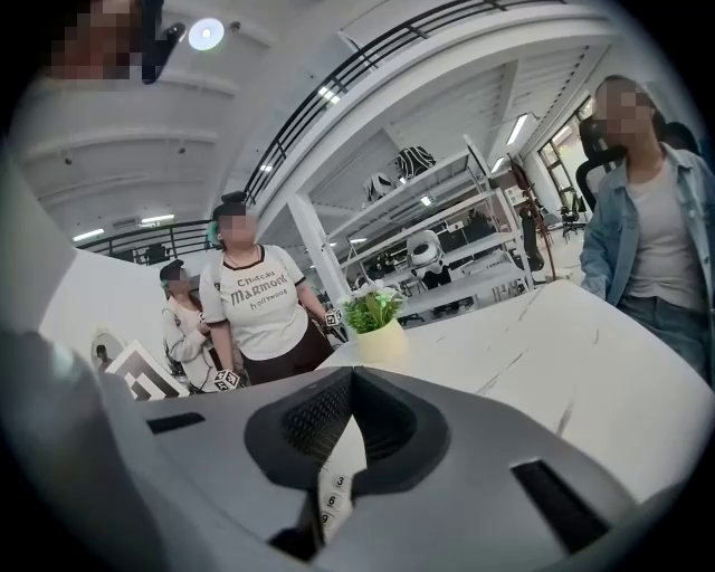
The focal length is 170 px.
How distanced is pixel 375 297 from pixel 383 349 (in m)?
0.120

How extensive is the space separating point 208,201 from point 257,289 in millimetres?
6596

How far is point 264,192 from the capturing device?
2292 mm

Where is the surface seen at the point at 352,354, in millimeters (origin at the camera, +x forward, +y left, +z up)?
(479, 13, -210)

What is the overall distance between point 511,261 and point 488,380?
2.030 meters

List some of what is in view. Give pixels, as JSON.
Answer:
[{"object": "round ceiling lamp", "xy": [207, 35]}]

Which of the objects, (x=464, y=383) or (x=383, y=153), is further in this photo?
(x=383, y=153)

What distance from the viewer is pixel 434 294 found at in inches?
77.72

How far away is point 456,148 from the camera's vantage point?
247.4cm

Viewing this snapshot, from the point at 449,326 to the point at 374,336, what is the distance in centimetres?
18.3

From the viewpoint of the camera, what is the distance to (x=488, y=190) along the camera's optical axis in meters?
1.104

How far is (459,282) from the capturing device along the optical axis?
6.275 ft

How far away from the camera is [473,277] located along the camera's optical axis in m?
1.783

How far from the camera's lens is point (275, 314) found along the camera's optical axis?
2.099 ft

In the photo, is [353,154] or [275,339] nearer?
[275,339]

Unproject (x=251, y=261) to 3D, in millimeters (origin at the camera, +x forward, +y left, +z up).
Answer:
(663, 456, 97)

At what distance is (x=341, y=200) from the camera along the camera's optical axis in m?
3.402

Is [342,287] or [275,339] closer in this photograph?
[275,339]
